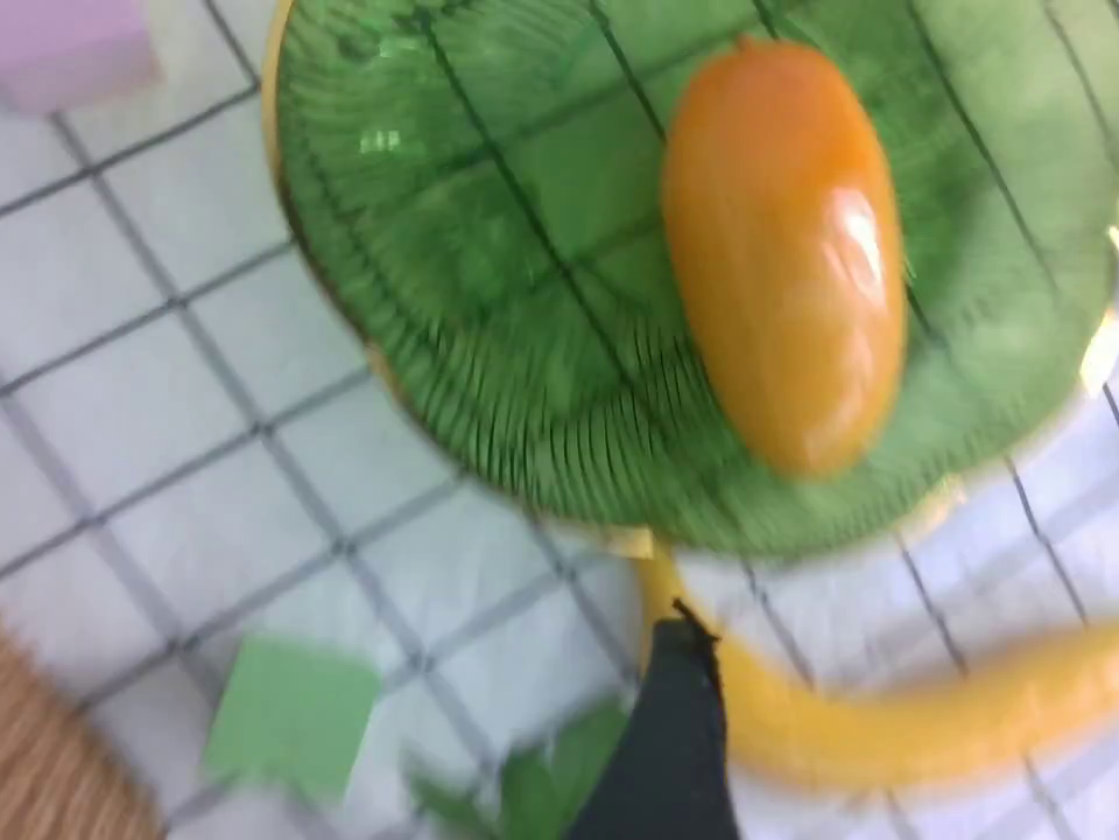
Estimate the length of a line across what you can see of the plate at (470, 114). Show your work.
Physical size ~ 21.8 cm
Edge pixels: (319, 281), (1116, 281)
Size in pixels = 1116 - 319 = 797 px
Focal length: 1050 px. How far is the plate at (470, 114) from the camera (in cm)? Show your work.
Distance = focal length * physical size / size in pixels = 1050 * 21.8 / 797 = 28.7 cm
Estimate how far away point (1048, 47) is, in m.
0.296
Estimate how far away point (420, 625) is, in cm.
29.1
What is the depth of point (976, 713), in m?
0.319
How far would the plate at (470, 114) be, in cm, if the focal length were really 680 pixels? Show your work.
Distance = focal length * physical size / size in pixels = 680 * 21.8 / 797 = 18.6 cm
